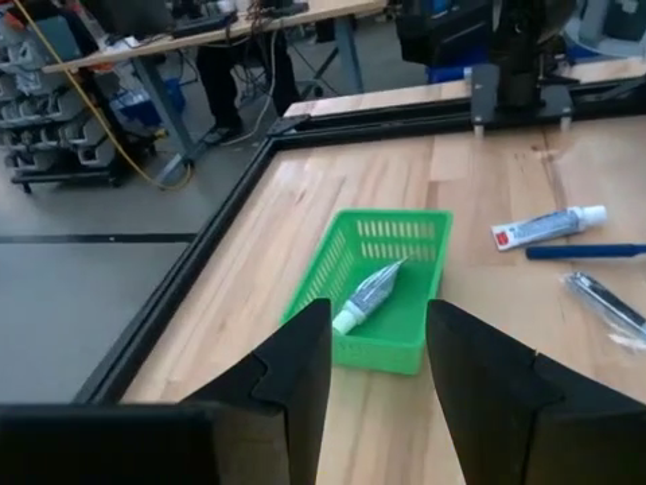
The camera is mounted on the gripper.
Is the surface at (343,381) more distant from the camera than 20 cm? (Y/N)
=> Y
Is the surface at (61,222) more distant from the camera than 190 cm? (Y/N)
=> Y
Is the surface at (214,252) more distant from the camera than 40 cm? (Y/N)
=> Y
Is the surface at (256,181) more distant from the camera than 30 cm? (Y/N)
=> Y
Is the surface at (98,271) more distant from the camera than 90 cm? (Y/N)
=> Y
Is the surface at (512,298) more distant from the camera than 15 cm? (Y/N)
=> Y
